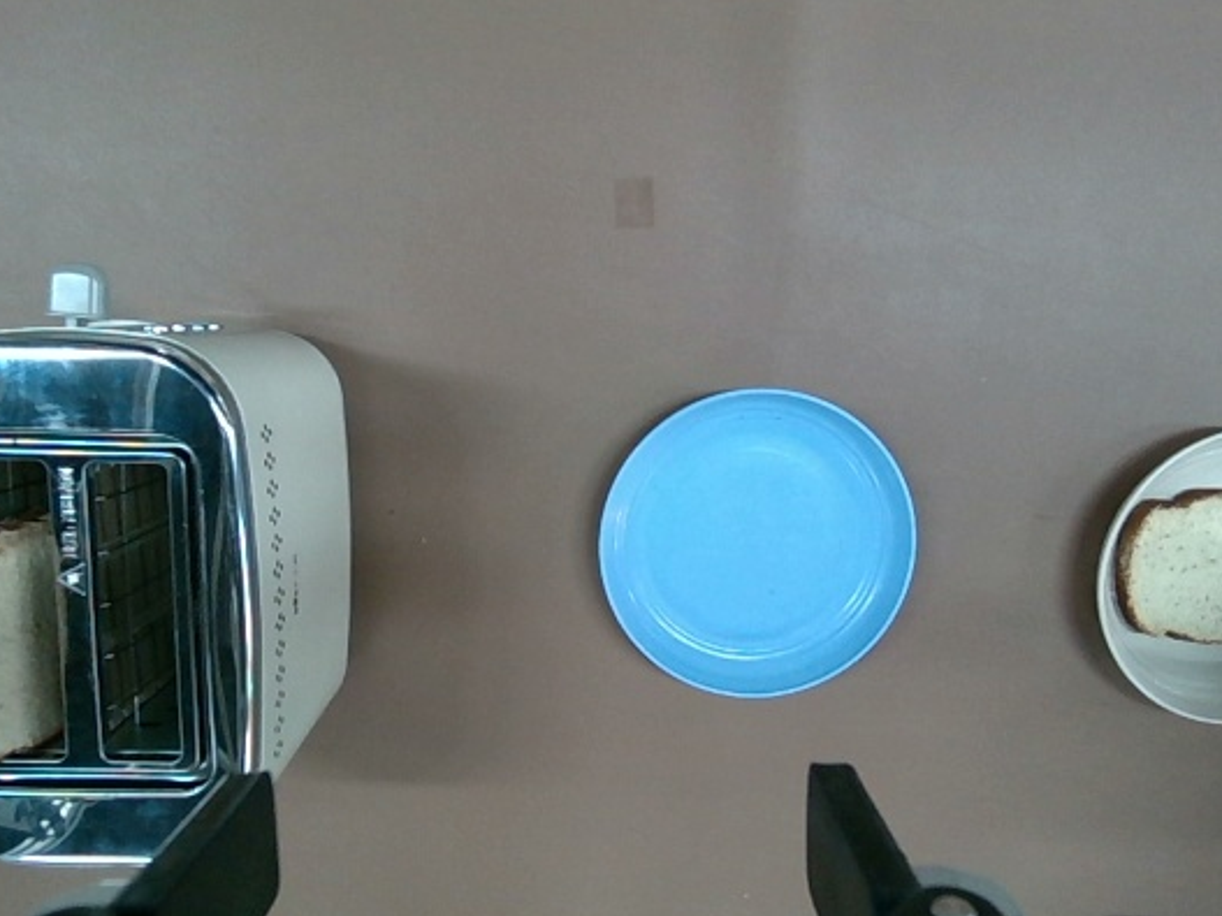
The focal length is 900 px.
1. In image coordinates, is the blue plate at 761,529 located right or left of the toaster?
right
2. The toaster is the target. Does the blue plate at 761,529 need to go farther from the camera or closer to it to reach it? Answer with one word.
closer
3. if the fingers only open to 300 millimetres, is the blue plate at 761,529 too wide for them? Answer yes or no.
No.
